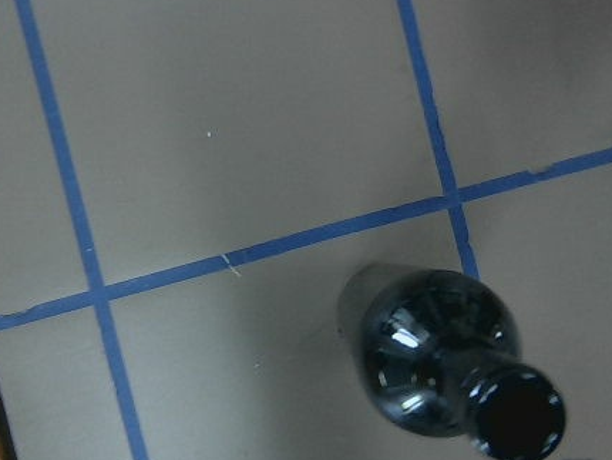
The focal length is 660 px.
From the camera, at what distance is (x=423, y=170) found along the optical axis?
42.7 centimetres

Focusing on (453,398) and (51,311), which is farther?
(51,311)

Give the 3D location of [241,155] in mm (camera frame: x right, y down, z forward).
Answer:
(-41, -47, 422)

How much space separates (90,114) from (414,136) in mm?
207

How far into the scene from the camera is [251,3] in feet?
1.39

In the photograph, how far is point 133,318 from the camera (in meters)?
0.42

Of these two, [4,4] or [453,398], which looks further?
[4,4]

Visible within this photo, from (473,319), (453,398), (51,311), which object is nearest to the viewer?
(453,398)

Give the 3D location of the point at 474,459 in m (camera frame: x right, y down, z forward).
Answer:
(0.110, 0.149, 0.427)

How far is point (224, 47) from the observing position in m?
0.42

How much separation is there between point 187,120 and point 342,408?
0.21m

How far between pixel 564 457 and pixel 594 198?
17.1 centimetres

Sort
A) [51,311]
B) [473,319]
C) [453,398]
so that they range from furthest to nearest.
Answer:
[51,311] > [473,319] > [453,398]

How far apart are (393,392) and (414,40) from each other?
24.4cm

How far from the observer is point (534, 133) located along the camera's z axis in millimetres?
431

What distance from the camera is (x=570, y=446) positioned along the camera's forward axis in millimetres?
431

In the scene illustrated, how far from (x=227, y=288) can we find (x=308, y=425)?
10.2 centimetres

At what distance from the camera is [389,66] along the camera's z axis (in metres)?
0.43

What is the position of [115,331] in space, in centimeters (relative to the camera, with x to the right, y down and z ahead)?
(-12.1, 6.4, 41.8)

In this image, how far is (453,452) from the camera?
1.401 feet

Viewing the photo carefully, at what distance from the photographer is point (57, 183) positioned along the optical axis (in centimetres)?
41.7

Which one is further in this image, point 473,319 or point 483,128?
point 483,128

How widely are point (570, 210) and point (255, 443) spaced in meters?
0.25
